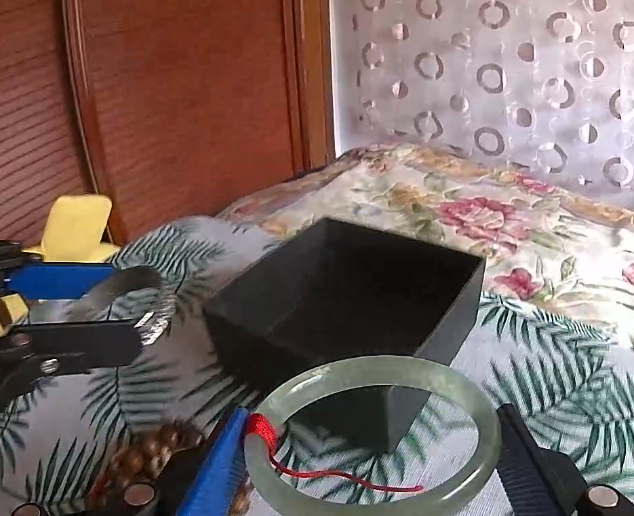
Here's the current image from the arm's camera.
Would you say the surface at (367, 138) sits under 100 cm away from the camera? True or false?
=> false
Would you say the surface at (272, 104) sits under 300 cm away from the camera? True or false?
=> true
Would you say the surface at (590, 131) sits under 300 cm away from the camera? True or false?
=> true
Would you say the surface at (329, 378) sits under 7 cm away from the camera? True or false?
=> false
